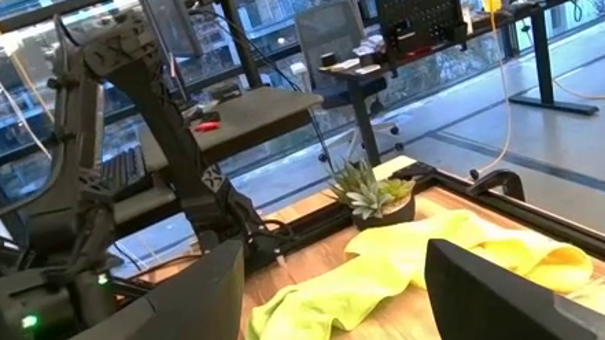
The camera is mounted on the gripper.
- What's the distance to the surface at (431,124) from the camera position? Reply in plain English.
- The surface at (431,124) appears at a camera distance of 3.56 m.
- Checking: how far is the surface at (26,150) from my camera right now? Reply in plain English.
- The scene depth at the surface at (26,150) is 3.24 m.
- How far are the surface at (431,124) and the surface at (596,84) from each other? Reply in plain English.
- The estimated distance from the surface at (596,84) to the surface at (431,124) is 1.18 m.
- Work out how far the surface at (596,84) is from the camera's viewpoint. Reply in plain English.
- The surface at (596,84) lies at roughly 3.24 m from the camera.
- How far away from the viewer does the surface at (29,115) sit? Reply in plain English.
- Along the camera's viewing axis, the surface at (29,115) is 3.21 m out.
